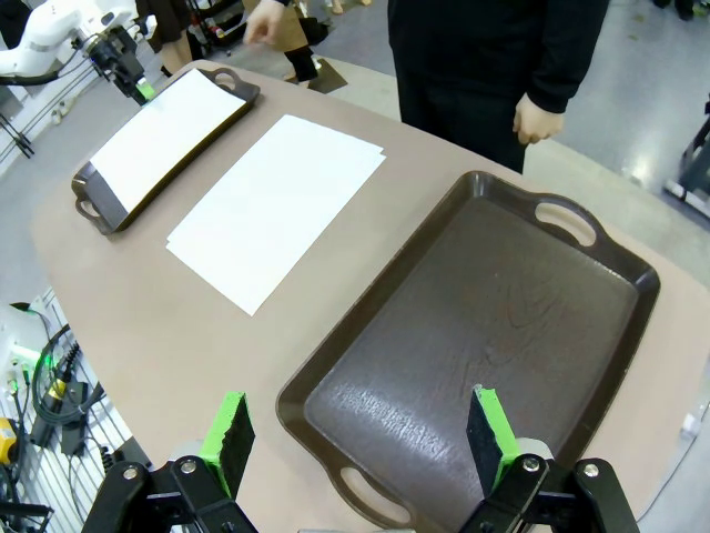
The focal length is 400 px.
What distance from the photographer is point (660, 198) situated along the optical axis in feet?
4.192

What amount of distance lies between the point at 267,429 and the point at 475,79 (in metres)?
0.632

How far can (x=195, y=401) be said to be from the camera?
502 millimetres

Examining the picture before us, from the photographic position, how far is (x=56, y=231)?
754mm

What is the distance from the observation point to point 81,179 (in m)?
0.708

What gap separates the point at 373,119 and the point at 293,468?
0.520 m

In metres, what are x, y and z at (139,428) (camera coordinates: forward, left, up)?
(0.507, 0.303, -0.216)

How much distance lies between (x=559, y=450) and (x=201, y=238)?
58.2cm

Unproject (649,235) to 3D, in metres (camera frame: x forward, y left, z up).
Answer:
(1.238, -1.145, 0.164)

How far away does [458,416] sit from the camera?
1.245 feet

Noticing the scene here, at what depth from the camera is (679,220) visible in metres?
1.215

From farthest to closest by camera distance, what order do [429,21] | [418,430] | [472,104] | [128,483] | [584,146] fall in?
[584,146] > [472,104] > [429,21] > [418,430] > [128,483]

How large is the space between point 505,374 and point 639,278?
19.4 cm

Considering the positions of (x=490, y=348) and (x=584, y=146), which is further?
(x=584, y=146)

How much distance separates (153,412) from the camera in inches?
20.12

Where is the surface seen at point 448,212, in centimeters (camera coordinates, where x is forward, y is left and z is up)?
(48.3, -12.3, 8.2)

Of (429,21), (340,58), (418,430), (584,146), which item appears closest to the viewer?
(418,430)

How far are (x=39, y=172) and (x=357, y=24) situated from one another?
9.210ft

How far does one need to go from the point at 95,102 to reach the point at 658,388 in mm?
3897

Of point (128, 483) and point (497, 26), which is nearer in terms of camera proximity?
point (128, 483)

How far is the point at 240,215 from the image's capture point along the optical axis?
0.618 metres

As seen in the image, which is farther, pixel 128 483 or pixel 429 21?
pixel 429 21

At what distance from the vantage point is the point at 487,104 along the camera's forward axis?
2.153 feet
